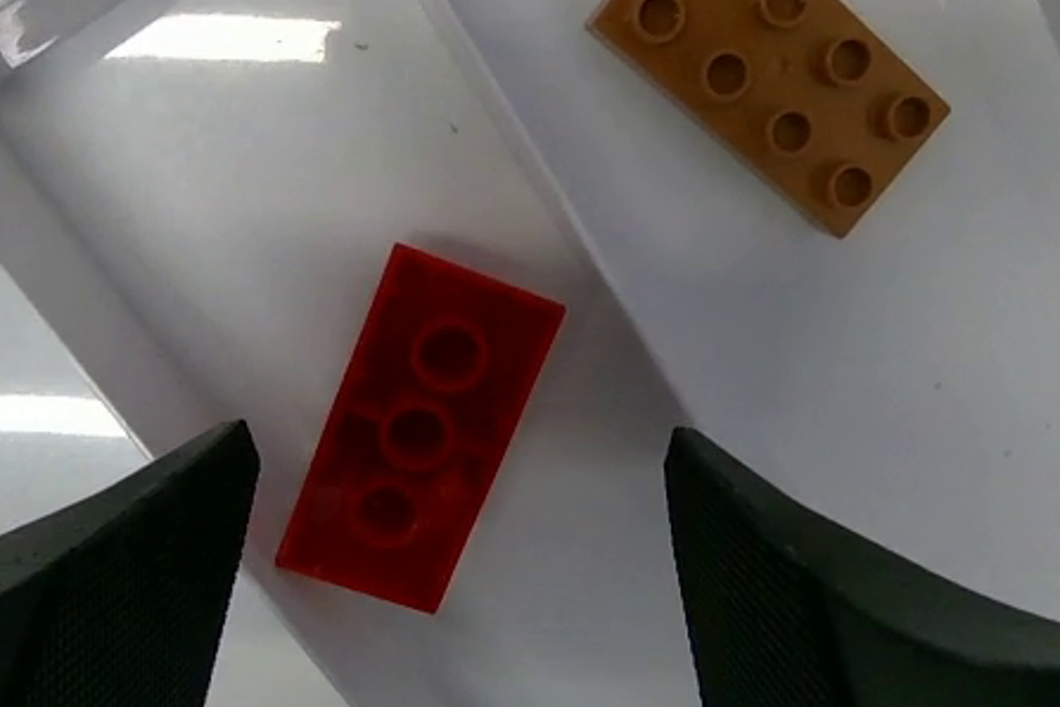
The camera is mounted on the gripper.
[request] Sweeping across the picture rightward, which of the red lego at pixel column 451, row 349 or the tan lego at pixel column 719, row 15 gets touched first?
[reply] the red lego
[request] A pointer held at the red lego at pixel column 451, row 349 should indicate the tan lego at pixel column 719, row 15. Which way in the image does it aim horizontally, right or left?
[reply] right
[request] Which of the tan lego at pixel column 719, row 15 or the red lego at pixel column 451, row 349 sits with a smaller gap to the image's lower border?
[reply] the red lego
